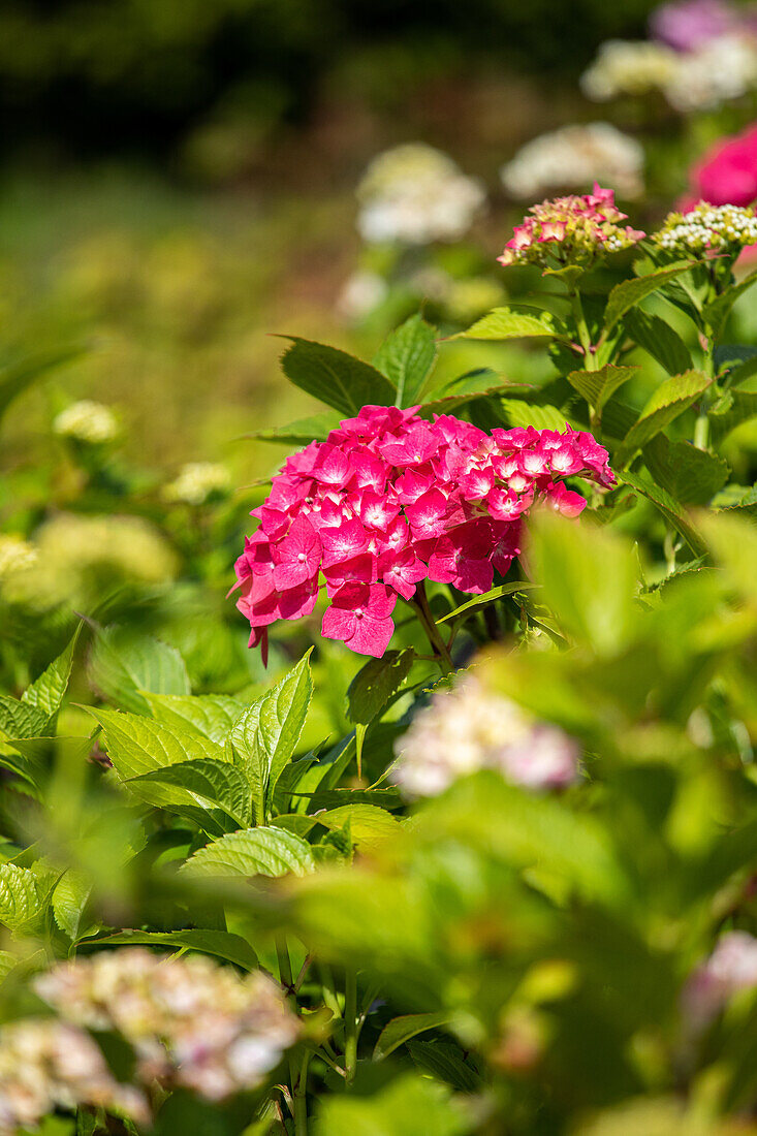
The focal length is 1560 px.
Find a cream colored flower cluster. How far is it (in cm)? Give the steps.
Pixel: (179, 1015)
Edges: (42, 975), (288, 1047)
Size in the image = sqrt((288 - 42)**2 + (1047 - 975)**2) = 256 px
True size ~ 9.9 cm
Depth = focal length * true size / size in the image = 1560 * 9.9 / 256 = 60.3 cm
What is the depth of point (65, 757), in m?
0.841
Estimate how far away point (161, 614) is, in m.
1.059
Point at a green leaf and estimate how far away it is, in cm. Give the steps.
Pixel: (272, 733)
Edges: (256, 819), (308, 651)
Size in the image = sqrt((308 - 256)**2 + (819 - 651)**2) = 176 px
True size ~ 9.1 cm
Depth = focal length * true size / size in the image = 1560 * 9.1 / 176 = 80.7 cm
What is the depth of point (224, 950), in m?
0.736
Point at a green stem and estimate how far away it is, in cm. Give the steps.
Pixel: (350, 1024)
Edges: (350, 970), (350, 1083)
Size in the image = 1083 - 970 = 113 px
True size ~ 5.4 cm
Depth = focal length * true size / size in the image = 1560 * 5.4 / 113 = 74.5 cm
